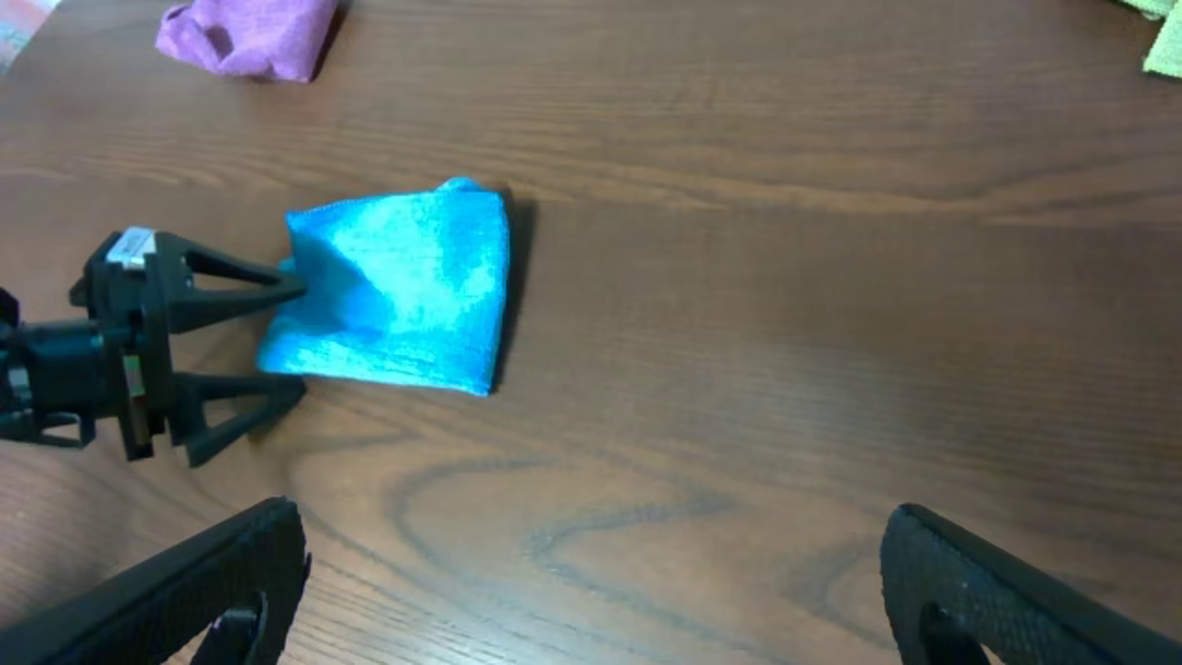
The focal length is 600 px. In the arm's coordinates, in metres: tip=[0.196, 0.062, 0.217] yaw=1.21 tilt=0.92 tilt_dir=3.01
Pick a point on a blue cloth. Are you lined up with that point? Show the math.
Blue cloth: pixel (399, 255)
Going straight down, the gripper lands at: (720, 601)
Gap right in the picture ≈ -0.183 m
Gap up in the picture ≈ 0.205 m
Picture right, in the arm's axes = (cos(yaw), sin(yaw)) = (cos(1.21), sin(1.21)) = (0.353, 0.936)
Picture up, in the arm's axes = (-sin(yaw), cos(yaw)) = (-0.936, 0.353)
Move = gap right * picture right + gap up * picture up = -0.183 * (0.353, 0.936) + 0.205 * (-0.936, 0.353) = (-0.256, -0.099) m
New position = tip + move = (0.196, 0.062) + (-0.256, -0.099) = (-0.060, -0.037) m
Distance to move = sqrt((-0.256)^2 + (-0.099)^2) = 0.274 m
Lined up (within 0.02 m)? 0.274 >= 0.02, so no
